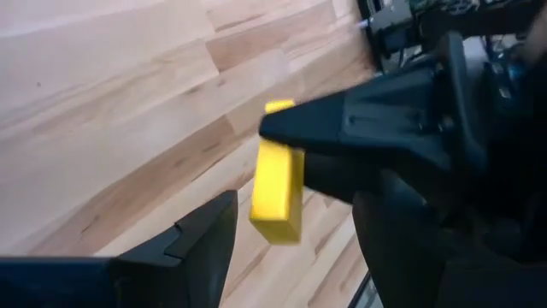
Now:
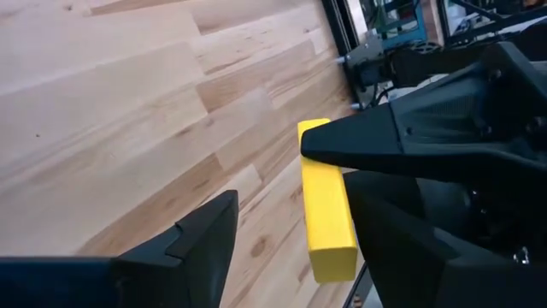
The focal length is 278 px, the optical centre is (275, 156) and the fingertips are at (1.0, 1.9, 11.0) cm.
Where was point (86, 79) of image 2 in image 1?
[88, 28]
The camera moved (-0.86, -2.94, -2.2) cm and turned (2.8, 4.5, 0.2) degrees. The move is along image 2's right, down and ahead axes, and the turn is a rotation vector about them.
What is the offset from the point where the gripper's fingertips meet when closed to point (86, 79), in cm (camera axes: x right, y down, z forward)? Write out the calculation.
Match in image 1: (88, 28)
Lens distortion: small
Corrected for the turn = (88, 28) rotated by (-2.8, -4.5, -0.2) degrees = (59, 38)
Parallax in y = 38 − 79 = -41 px
Pixels from centre = 38 − 156 = -118 px
Depth = (focal length × move down − pixels from centre × move ahead) ÷ parallax = (278 × (-2.94) − (-118) × (-2.2)) ÷ (-41) = (-817.32 − 259.6) ÷ (-41) = -1076.92 ÷ (-41) = 26.3 cm
Right of the camera ≈ -18.1 cm
Down from the camera ≈ -7.4 cm
From the fingertips = (right, down, depth) − fingertips = (-18.1, -7.4, 26.3) − (1.0, 1.9, 11.0) = (-19.1, -9.3, 15.3) cm
Between the fingers? no
